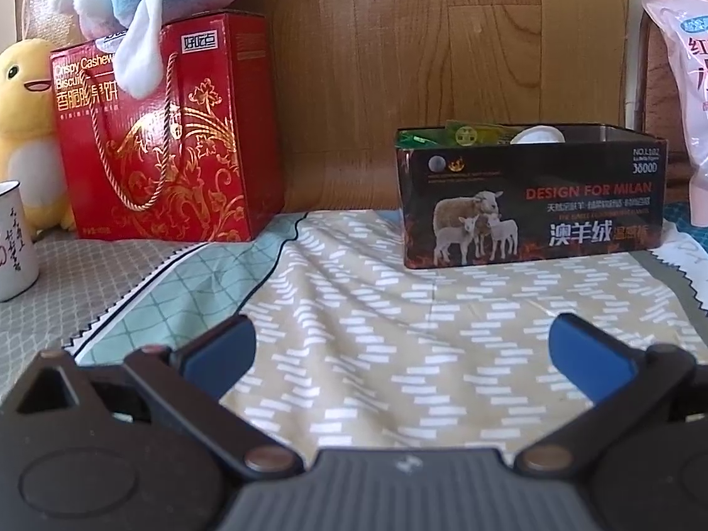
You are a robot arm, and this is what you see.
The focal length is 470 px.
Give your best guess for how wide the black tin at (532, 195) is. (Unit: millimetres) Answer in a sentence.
In reality, the black tin at (532, 195) is 87 millimetres wide.
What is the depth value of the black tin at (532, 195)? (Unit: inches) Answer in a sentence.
The camera sees the black tin at (532, 195) at a depth of 12.1 inches.
